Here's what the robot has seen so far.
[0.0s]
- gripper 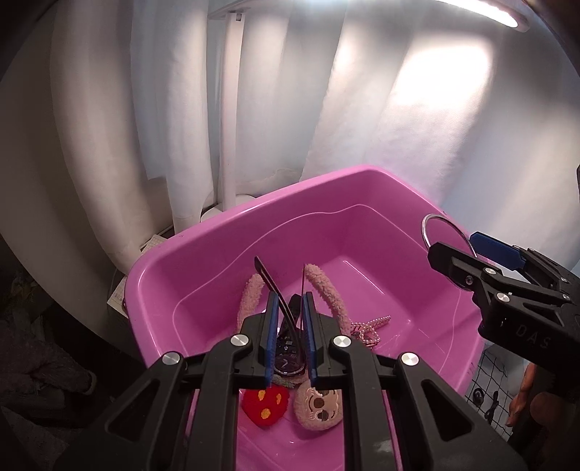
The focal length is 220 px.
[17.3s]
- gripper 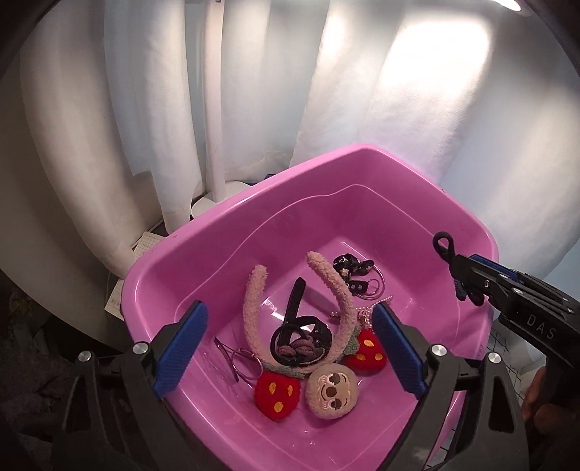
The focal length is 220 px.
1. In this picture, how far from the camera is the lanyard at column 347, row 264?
Maybe 0.346 m.
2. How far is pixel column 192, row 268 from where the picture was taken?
Approximately 0.179 m.
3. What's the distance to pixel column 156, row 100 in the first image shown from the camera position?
Roughly 0.211 m.
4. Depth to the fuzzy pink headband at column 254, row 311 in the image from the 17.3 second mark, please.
I'd say 0.251 m.
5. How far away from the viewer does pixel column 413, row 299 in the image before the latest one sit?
Its depth is about 0.332 m.
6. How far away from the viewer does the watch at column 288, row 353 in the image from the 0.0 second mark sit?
Approximately 0.240 m.
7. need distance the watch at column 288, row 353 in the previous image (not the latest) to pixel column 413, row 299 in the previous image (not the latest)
That's roughly 0.236 m.
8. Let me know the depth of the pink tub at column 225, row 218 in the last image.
0.179 m or so.
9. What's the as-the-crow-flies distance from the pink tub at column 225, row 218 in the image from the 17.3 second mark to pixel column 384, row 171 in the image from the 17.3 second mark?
Looks like 0.238 m.
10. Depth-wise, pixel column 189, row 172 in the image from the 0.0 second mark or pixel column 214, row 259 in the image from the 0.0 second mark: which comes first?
pixel column 214, row 259 in the image from the 0.0 second mark
